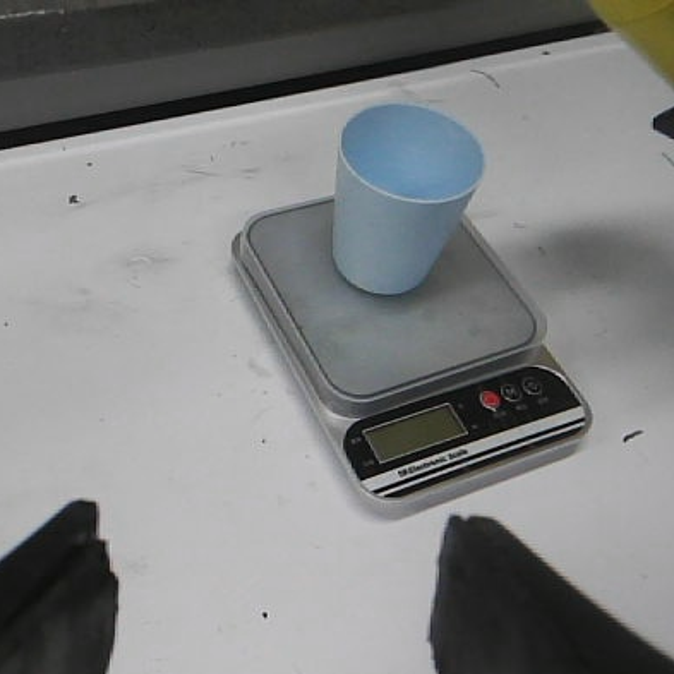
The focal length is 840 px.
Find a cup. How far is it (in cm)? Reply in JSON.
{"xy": [412, 163], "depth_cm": 45.8}
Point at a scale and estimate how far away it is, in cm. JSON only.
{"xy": [438, 393], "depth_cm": 46.2}
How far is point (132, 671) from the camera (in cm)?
37.9
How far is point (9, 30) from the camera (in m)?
0.498
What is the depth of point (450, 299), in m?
0.485
